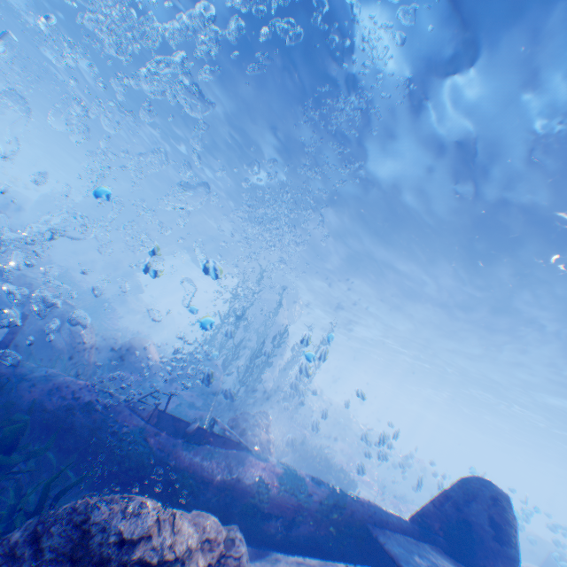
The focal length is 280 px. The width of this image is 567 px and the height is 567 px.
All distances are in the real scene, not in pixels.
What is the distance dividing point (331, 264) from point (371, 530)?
18.5m

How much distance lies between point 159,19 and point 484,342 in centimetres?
2620

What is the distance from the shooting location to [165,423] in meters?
5.91

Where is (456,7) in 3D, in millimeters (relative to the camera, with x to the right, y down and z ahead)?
(4167, -6639, 6820)

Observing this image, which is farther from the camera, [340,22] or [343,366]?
[343,366]

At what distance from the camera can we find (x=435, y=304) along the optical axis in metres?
19.5

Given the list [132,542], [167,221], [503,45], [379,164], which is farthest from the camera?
[167,221]

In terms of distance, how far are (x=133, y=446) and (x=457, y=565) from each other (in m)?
5.78

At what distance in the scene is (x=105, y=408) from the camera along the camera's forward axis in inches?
209

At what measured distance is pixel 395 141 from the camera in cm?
1060

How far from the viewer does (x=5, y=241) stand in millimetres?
14414

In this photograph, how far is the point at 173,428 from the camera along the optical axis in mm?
5902

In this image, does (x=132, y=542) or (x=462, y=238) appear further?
(x=462, y=238)

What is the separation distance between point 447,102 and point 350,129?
3.50 m

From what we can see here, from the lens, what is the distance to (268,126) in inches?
518

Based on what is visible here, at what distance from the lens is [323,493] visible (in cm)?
512

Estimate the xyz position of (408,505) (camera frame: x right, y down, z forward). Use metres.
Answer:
(9.18, 16.26, 20.77)

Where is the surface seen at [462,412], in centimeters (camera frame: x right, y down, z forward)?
(2751, 1986, 4369)

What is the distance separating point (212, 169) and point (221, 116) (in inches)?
207

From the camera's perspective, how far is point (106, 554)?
254 cm

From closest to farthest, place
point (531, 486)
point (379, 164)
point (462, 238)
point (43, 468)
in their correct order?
point (43, 468) < point (379, 164) < point (462, 238) < point (531, 486)

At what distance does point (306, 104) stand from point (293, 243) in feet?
39.3

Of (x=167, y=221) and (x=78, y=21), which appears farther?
(x=167, y=221)
